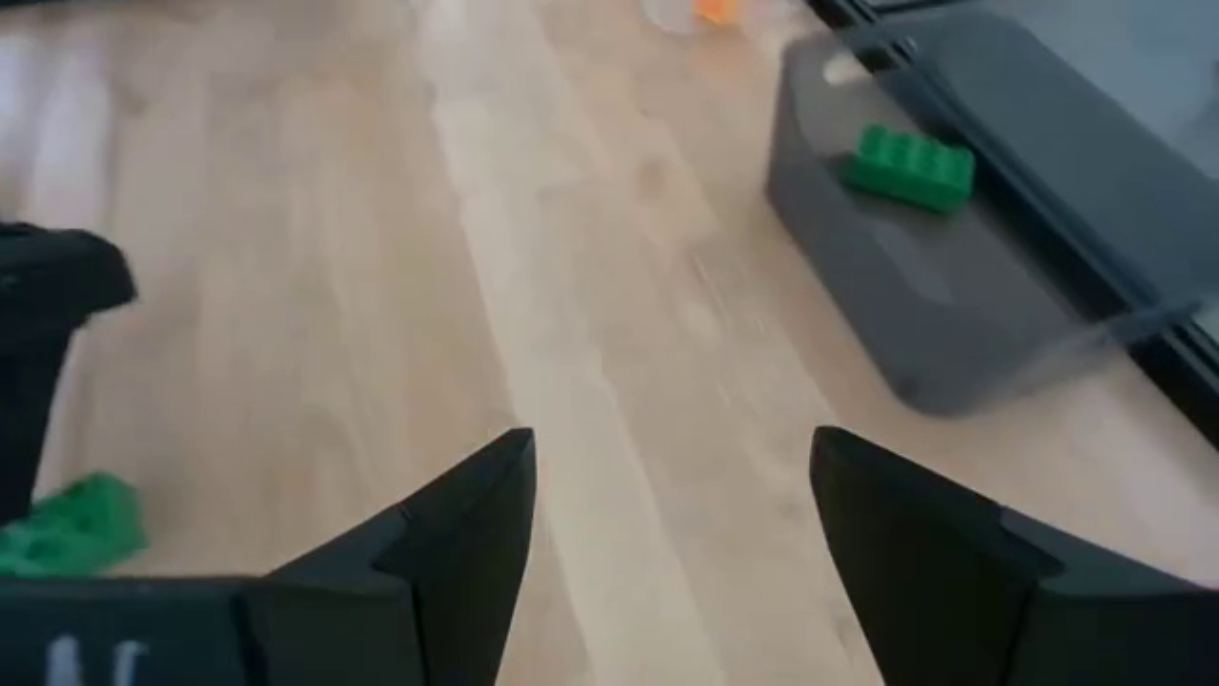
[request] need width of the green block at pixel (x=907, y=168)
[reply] 1.5 inches.
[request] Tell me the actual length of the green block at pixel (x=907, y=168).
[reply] 2.5 inches.
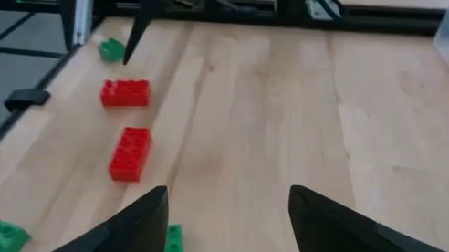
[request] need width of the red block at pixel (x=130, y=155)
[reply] 1.4 inches.
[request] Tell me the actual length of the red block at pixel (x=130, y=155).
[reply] 2.5 inches.
